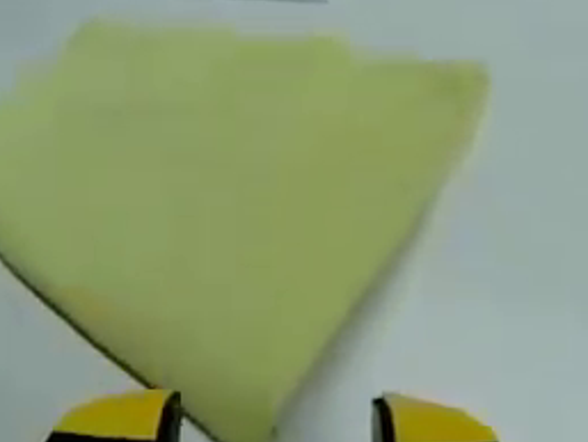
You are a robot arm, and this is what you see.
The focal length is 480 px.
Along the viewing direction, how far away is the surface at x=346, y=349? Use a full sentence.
From the viewpoint of this photo, the surface at x=346, y=349 is 17.1cm away.
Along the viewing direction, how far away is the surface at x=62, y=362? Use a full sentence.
From the viewpoint of this photo, the surface at x=62, y=362 is 18.9cm away.
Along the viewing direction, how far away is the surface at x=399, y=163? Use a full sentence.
From the viewpoint of this photo, the surface at x=399, y=163 is 21.8cm away.
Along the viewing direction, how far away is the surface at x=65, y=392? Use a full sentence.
From the viewpoint of this photo, the surface at x=65, y=392 is 17.9cm away.
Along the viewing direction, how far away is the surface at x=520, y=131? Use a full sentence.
From the viewpoint of this photo, the surface at x=520, y=131 is 21.7cm away.
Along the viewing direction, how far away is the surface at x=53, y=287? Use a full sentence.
From the viewpoint of this photo, the surface at x=53, y=287 is 21.1cm away.
